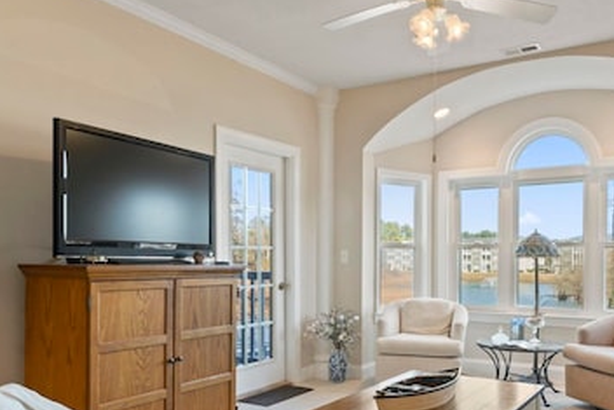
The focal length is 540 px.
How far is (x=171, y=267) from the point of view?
10.4 ft

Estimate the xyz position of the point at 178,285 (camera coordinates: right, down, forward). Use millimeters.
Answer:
(-719, 474, 3223)

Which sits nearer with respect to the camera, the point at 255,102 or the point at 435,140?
the point at 255,102

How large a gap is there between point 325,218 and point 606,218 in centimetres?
275

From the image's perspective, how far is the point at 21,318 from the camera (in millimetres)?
3180

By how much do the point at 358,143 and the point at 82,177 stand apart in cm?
288

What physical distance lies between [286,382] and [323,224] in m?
1.57

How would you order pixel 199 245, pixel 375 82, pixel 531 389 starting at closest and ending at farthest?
pixel 531 389 < pixel 199 245 < pixel 375 82

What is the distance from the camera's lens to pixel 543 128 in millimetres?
5254

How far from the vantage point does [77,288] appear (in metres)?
2.82

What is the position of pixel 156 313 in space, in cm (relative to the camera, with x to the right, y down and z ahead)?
(-81, 61, 309)

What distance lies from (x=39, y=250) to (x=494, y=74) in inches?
145

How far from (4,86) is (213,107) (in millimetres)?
1488

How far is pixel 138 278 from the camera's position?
9.86ft

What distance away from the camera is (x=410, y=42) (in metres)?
4.26

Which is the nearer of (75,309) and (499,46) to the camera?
(75,309)

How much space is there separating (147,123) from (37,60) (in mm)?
731

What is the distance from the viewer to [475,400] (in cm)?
251

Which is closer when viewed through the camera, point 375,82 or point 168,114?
point 168,114

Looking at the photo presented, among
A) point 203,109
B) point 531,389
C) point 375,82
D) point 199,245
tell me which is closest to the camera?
point 531,389

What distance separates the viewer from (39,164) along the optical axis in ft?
11.1

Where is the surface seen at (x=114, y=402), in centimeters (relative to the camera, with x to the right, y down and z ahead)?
(-97, 102, 284)

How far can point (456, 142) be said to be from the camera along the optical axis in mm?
5803
